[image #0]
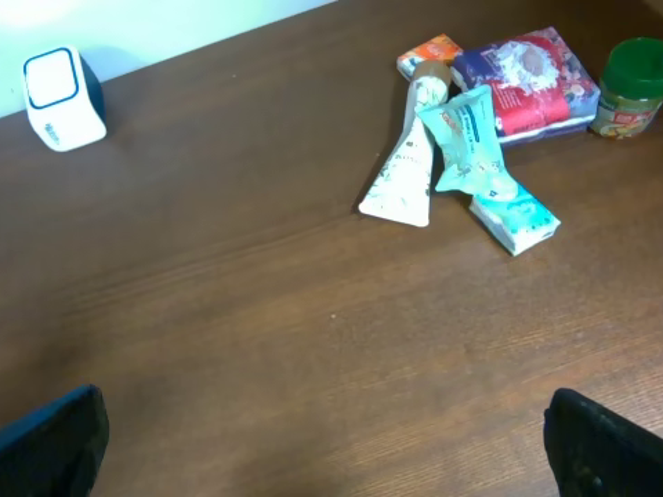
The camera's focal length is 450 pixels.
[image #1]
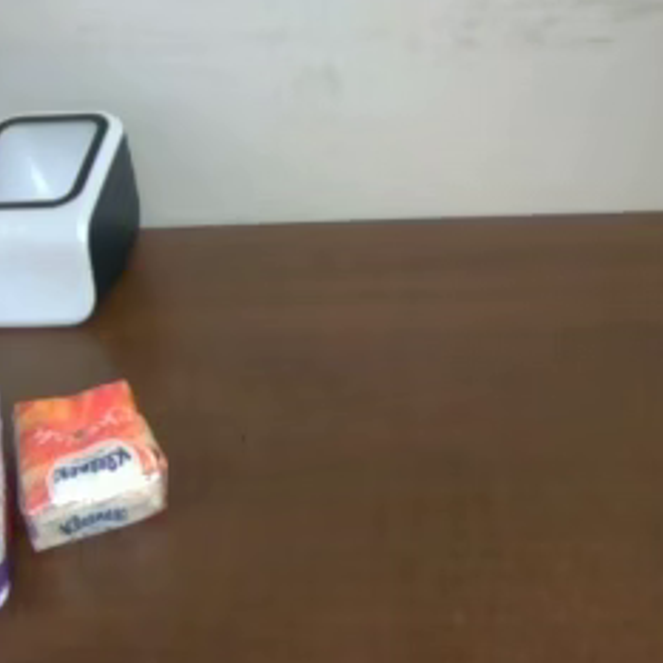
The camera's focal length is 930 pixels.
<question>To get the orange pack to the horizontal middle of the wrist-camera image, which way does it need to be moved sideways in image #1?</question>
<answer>Right</answer>
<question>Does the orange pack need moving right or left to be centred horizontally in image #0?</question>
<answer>Left</answer>
